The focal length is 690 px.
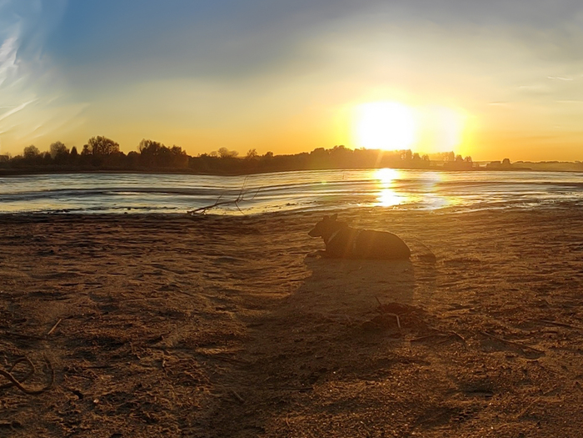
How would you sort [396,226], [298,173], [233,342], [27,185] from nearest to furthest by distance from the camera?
1. [233,342]
2. [396,226]
3. [27,185]
4. [298,173]

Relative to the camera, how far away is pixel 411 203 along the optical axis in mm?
21804

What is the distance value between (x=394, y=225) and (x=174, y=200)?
37.7ft

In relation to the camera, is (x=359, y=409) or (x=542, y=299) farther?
(x=542, y=299)

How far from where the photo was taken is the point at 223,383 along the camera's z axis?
470cm

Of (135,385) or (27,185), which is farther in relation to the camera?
(27,185)

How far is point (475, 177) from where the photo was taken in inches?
2164

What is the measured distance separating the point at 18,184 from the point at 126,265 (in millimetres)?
30813

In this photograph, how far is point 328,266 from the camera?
9391 mm

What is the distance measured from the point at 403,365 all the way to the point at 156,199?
2024cm

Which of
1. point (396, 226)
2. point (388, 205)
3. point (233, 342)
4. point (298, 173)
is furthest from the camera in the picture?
point (298, 173)

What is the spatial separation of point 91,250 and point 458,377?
7.31m

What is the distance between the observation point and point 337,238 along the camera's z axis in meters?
10.2

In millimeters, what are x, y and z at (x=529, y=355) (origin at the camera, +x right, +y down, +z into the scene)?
(1638, 978, 5396)

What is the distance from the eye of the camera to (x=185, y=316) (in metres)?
6.41

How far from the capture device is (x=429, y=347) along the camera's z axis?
5.54 m

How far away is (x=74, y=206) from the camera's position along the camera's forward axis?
2099 cm

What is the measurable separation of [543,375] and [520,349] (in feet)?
1.80

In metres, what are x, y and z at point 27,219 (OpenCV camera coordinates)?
(-6.73, 0.02, 16.57)

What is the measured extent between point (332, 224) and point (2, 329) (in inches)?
272

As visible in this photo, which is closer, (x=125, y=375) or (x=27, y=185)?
(x=125, y=375)

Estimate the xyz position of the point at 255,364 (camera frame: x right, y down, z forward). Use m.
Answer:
(-0.30, 1.06, 5.12)

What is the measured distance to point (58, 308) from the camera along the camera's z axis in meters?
6.53
